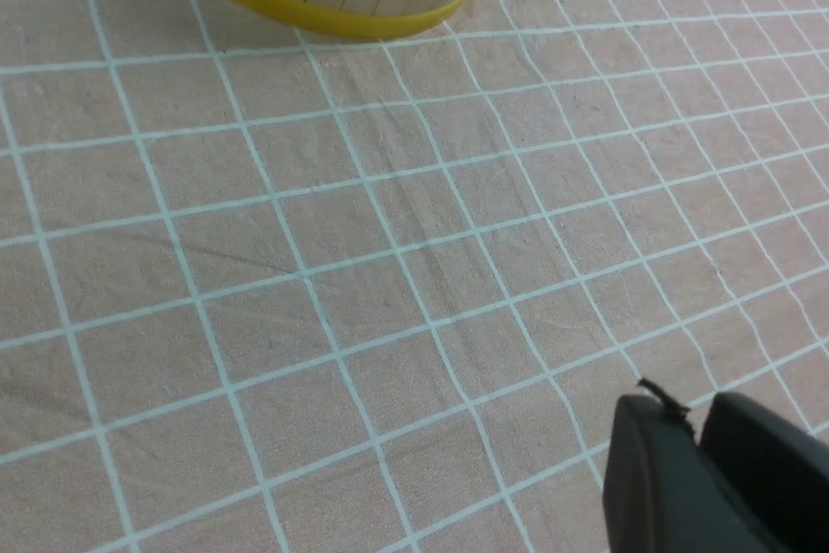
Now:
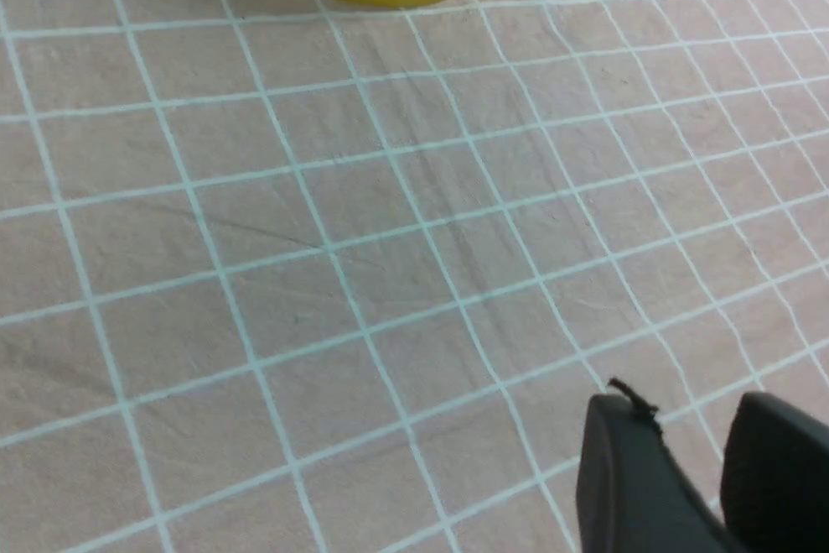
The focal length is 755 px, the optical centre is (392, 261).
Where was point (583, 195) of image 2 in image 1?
[554, 219]
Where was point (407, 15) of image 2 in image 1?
[385, 47]
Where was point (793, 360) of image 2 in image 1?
[756, 376]
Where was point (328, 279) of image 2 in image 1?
[301, 304]
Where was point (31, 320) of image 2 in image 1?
[11, 347]
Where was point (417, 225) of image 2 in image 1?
[391, 250]
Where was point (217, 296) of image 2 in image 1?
[192, 322]
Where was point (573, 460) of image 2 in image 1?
[541, 474]
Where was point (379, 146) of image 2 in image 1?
[355, 174]
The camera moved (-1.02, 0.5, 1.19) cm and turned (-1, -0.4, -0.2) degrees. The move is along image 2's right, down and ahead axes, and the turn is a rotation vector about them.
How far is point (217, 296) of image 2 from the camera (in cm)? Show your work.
Match in image 1: (192, 322)
Lens distortion: small
Corrected for the turn = (192, 322) rotated by (1, 0.4, 0.2) degrees = (198, 308)
Parallax in x = 198 - 217 = -19 px
Pixels from centre = 198 - 392 = -194 px
Depth = (focal length · move right - pixels from centre · move ahead) / parallax = (755 · (-1.02) - (-194) · 1.19) / (-19) = (-770.1 - (-230.86)) / (-19) = -539.24 / (-19) = 28.4 cm
